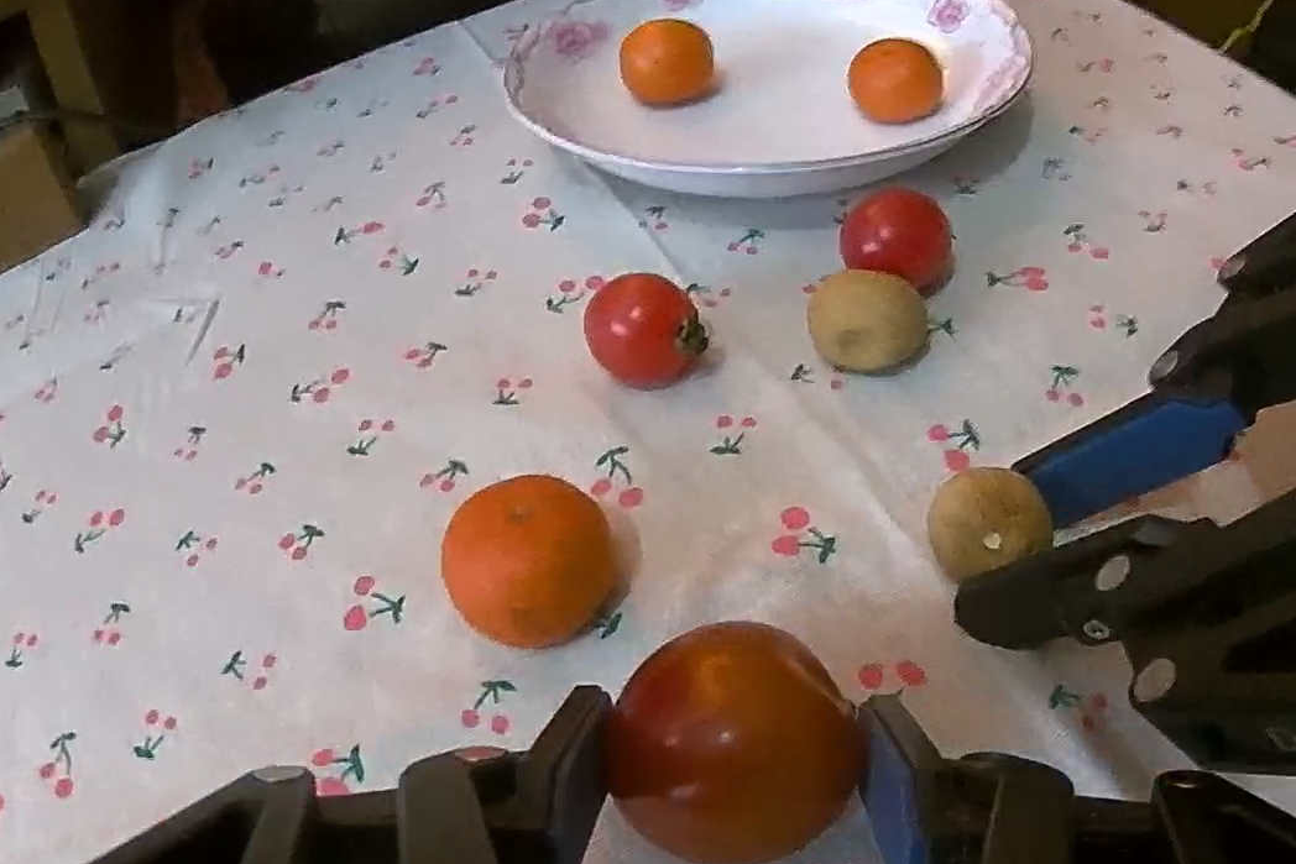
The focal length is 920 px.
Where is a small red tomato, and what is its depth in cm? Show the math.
Pixel: (646, 335)
Edge pixels: (601, 286), (685, 371)
Size in pixels = √((685 − 601)² + (371 − 286)²) = 120 px
Actual size ≈ 3.0 cm
Distance = focal length × actual size / size in pixels = 920 × 3.0 / 120 = 23.0 cm
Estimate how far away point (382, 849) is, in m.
0.09
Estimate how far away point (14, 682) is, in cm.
18.5
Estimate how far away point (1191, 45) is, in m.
0.34
